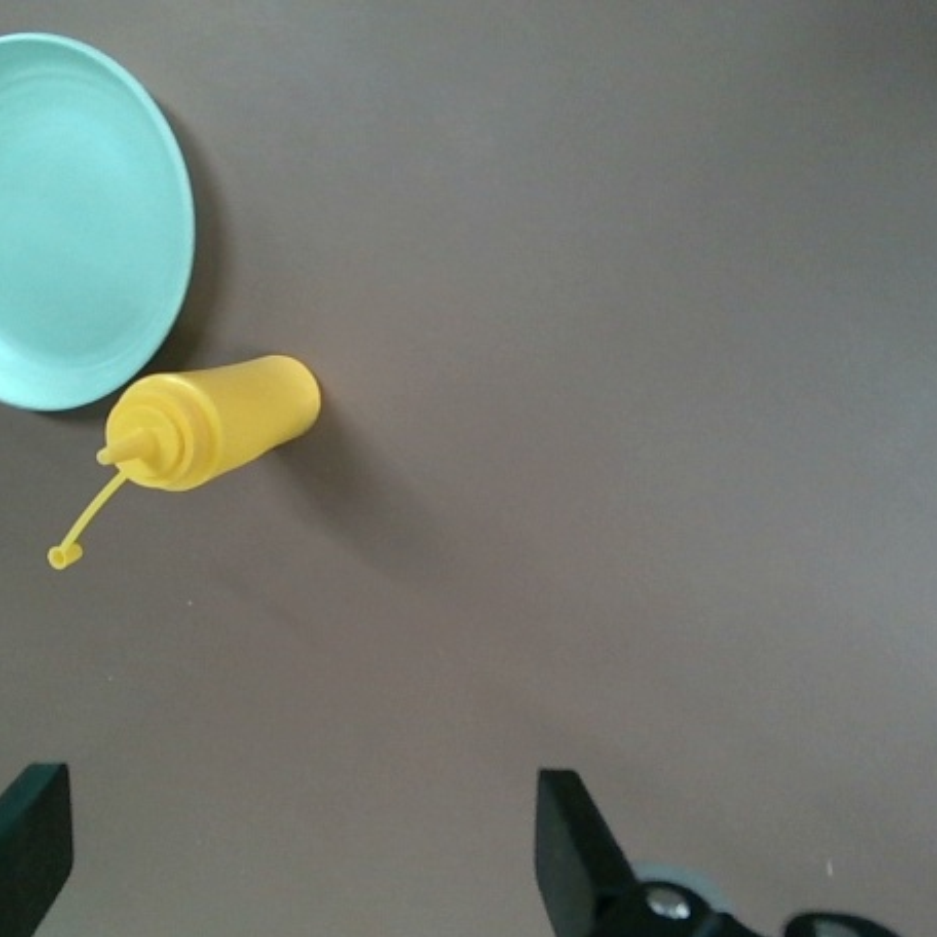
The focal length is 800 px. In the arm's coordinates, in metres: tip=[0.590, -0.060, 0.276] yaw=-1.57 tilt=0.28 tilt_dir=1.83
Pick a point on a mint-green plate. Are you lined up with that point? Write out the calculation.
Mint-green plate: at (40, 200)
Where the gripper would land: (478, 513)
Error right in the image: about -0.254 m
Error up in the image: about 0.174 m
Image right, in the arm's axes = (cos(yaw), sin(yaw)) = (cos(-1.57), sin(-1.57)) = (0.001, -1.000)
Image up, in the arm's axes = (-sin(yaw), cos(yaw)) = (1.000, 0.001)
Move = error right * image right + error up * image up = -0.254 * (0.001, -1.000) + 0.174 * (1.000, 0.001) = (0.174, 0.254) m
Goal = tip + move = (0.590, -0.060) + (0.174, 0.254) = (0.764, 0.194) m
Distance to move = sqrt(0.174^2 + 0.254^2) = 0.308 m
Lined up (within 0.02 m)? 0.308 >= 0.02, so no
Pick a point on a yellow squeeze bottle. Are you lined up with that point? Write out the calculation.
Yellow squeeze bottle: at (181, 430)
Where the gripper would land: (478, 513)
Error right in the image: about -0.093 m
Error up in the image: about 0.058 m
Image right, in the arm's axes = (cos(yaw), sin(yaw)) = (cos(-1.57), sin(-1.57)) = (0.001, -1.000)
Image up, in the arm's axes = (-sin(yaw), cos(yaw)) = (1.000, 0.001)
Move = error right * image right + error up * image up = -0.093 * (0.001, -1.000) + 0.058 * (1.000, 0.001) = (0.058, 0.093) m
Goal = tip + move = (0.590, -0.060) + (0.058, 0.093) = (0.648, 0.033) m
Distance to move = sqrt(0.058^2 + 0.093^2) = 0.110 m
Lined up (within 0.02 m)? 0.110 >= 0.02, so no
